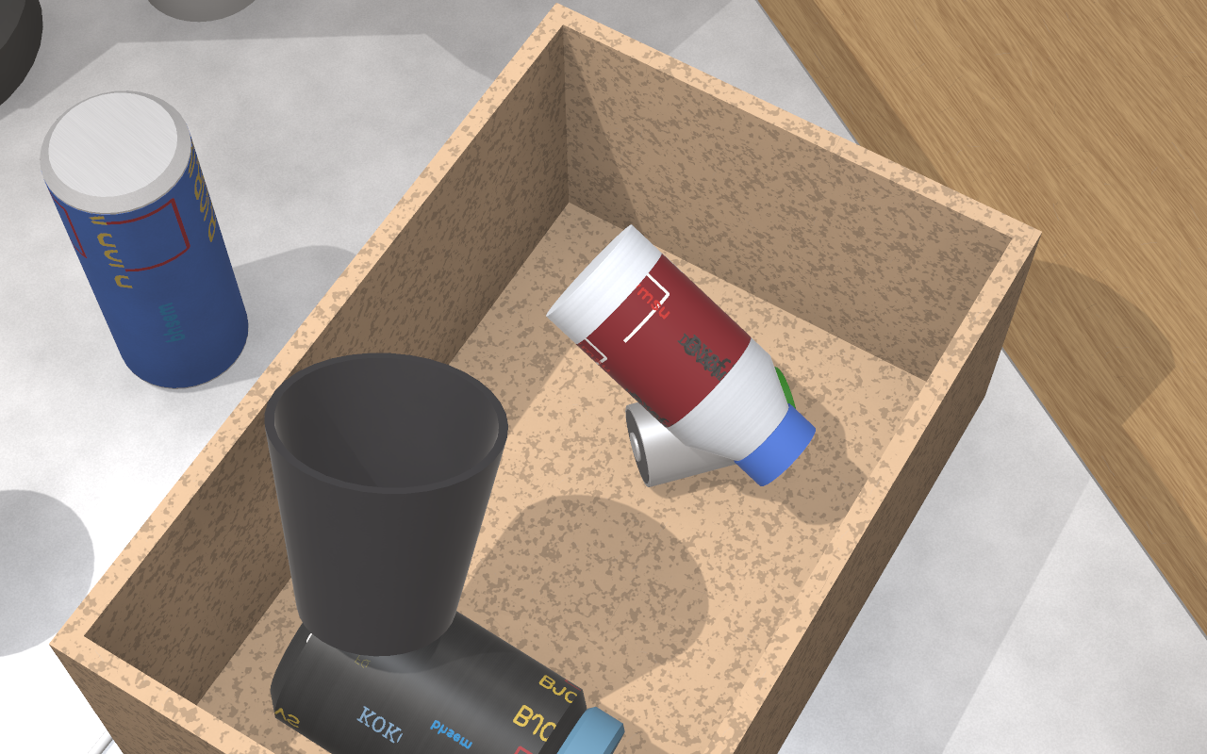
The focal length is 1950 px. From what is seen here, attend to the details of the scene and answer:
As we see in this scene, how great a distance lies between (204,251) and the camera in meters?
0.72

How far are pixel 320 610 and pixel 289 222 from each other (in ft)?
0.82

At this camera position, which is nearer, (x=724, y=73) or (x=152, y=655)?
(x=152, y=655)

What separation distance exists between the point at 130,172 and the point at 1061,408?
107.3 cm

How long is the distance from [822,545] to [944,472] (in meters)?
0.06

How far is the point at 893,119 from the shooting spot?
5.731ft

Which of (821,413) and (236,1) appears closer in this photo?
(821,413)

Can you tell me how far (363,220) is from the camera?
32.71 inches

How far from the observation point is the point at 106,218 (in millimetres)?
679

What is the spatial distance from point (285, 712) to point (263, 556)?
71 mm

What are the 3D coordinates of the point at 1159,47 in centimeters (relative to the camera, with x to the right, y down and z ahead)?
(50.8, -30.1, 178.6)

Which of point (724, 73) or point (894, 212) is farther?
point (724, 73)

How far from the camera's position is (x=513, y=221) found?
2.563 ft

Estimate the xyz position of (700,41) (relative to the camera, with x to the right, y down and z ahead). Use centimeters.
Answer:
(4.3, -15.0, 87.7)

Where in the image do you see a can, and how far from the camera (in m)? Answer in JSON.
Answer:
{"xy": [146, 236], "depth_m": 0.693}

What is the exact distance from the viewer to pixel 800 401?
0.78 m

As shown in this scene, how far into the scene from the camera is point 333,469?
0.65 metres

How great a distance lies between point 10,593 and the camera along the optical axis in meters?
0.75
